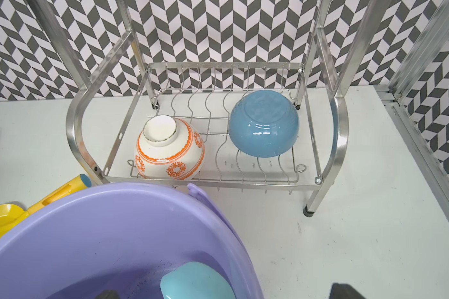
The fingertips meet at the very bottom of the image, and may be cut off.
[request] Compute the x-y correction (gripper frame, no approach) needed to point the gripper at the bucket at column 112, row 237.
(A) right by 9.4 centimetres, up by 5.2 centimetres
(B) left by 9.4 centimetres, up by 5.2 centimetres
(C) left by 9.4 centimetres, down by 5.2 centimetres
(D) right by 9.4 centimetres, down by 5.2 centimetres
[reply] (C)
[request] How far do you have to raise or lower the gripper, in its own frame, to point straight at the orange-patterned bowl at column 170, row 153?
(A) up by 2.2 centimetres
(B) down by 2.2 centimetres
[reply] (B)
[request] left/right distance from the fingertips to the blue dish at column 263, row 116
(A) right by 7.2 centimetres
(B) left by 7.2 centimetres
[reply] (A)
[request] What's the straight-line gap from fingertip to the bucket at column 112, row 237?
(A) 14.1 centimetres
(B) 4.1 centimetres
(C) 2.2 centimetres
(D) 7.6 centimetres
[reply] (A)
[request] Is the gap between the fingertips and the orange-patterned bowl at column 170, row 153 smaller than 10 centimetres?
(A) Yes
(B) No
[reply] (B)
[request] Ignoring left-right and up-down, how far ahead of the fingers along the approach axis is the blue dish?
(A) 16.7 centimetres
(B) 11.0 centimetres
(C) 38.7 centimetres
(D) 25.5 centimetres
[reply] (D)
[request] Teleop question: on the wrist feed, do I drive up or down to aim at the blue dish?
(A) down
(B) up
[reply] (B)
